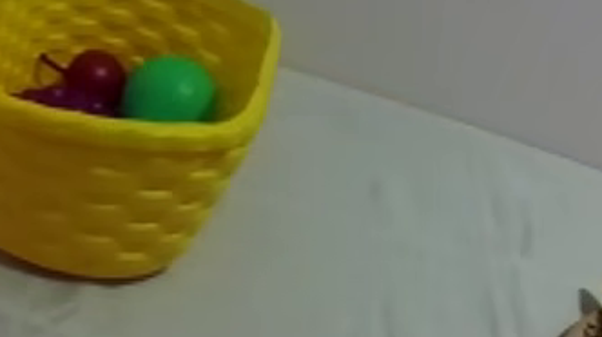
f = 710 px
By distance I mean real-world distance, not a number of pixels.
Input: Give an estimate of the distance between point (x=194, y=48) and point (x=109, y=196).
Output: Approximately 7.6 in
Input: What's the depth to point (x=572, y=44)?
Output: Approximately 25.7 in
Input: Relative to the camera, is point (x=109, y=196) nearer than point (x=450, y=91)? Reply YES or NO.
Output: YES
